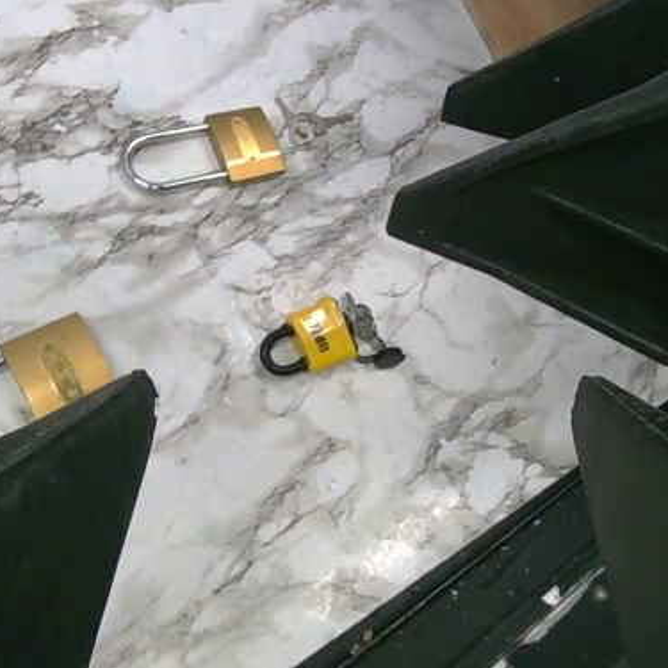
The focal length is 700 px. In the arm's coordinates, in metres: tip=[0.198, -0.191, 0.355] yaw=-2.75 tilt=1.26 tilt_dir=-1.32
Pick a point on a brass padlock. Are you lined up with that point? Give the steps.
Brass padlock: at (243, 138)
Spot straight below the gripper: (178, 510)
Offset right in the picture ≈ 0.018 m
Offset up in the picture ≈ 0.269 m
Picture right, in the arm's axes = (cos(yaw), sin(yaw)) = (cos(-2.75), sin(-2.75)) = (-0.924, -0.382)
Picture up, in the arm's axes = (-sin(yaw), cos(yaw)) = (0.382, -0.924)
Move = offset right × picture right + offset up × picture up = 0.018 × (-0.924, -0.382) + 0.269 × (0.382, -0.924) = (0.086, -0.255) m
Goal = tip + move = (0.198, -0.191) + (0.086, -0.255) = (0.284, -0.446) m
Distance to move = √(0.086² + (-0.255)²) = 0.269 m
Lined up (within 0.02 m)? 0.269 ≥ 0.02, so no
